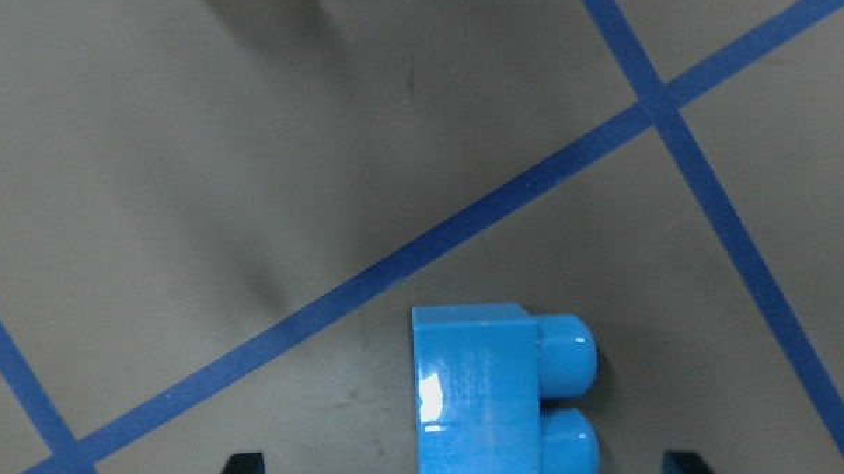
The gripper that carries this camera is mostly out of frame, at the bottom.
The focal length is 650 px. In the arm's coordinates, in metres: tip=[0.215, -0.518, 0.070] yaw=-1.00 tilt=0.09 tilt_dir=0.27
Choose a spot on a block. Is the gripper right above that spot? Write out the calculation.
Block: pixel (477, 439)
Spot straight below the gripper: (456, 415)
Offset right in the image ≈ 0.007 m
Offset up in the image ≈ -0.008 m
Image right, in the arm's axes = (cos(yaw), sin(yaw)) = (cos(-1.00), sin(-1.00)) = (0.540, -0.841)
Image up, in the arm's axes = (-sin(yaw), cos(yaw)) = (0.841, 0.540)
Move = offset right × image right + offset up × image up = 0.007 × (0.540, -0.841) + (-0.008) × (0.841, 0.540) = (-0.003, -0.010) m
New position = tip + move = (0.215, -0.518) + (-0.003, -0.010) = (0.212, -0.528) m
Length of the move = √((-0.003)² + (-0.010)²) = 0.010 m
Lined up (within 0.02 m)? 0.010 < 0.02, so yes
